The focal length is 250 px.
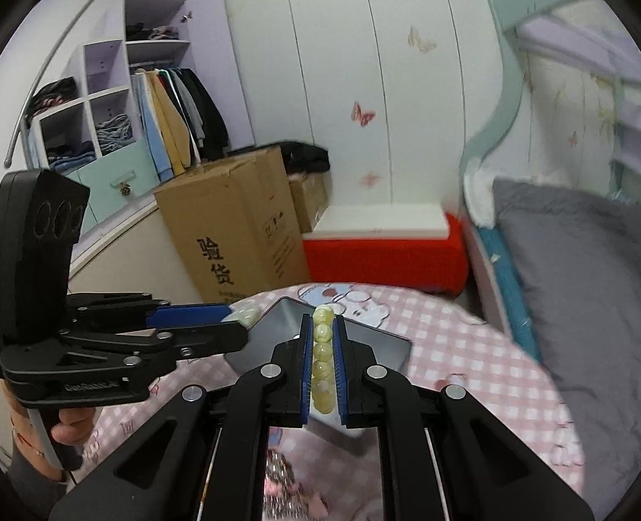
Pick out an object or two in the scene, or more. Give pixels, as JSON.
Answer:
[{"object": "cream bead bracelet", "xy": [323, 354]}]

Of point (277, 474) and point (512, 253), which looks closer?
point (277, 474)

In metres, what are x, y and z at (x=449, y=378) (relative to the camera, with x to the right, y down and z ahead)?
(0.130, 0.118, 0.213)

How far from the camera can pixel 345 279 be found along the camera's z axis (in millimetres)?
1238

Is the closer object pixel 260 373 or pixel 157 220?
pixel 260 373

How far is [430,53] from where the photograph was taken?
31.57 inches

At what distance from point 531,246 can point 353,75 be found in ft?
3.471

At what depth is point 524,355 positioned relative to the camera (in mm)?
202

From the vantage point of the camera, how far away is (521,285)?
593 millimetres

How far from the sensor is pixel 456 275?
3.479ft

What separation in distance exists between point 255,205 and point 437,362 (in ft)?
2.340

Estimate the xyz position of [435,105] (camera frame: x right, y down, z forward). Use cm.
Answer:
(54.6, -73.4, 95.7)

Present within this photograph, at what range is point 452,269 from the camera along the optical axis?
1.049m

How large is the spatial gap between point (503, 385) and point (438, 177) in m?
1.204

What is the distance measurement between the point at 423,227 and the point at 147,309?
1092 millimetres

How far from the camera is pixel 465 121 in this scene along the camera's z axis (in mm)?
949

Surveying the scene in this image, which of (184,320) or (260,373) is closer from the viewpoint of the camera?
(260,373)

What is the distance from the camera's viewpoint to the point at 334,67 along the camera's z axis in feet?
3.217
